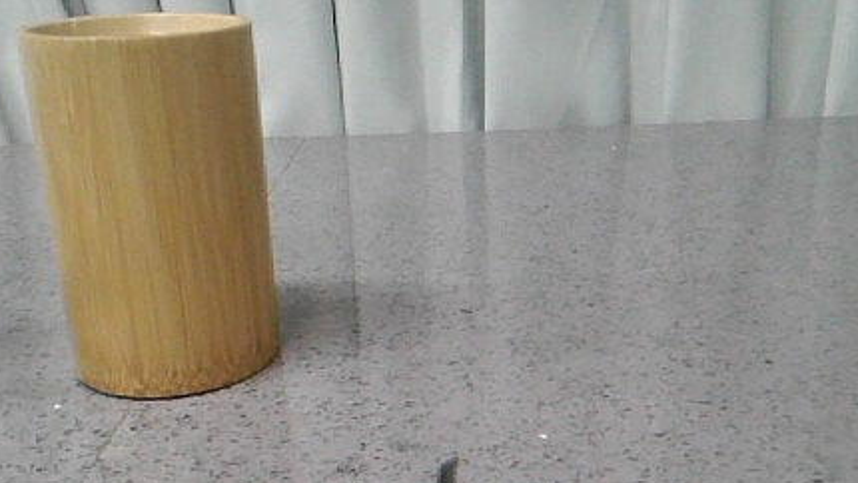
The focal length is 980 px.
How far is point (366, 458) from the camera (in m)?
0.32
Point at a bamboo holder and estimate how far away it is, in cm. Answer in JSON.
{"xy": [146, 102], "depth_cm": 32.3}
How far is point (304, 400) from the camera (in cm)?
35.9
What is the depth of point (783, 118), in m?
0.75
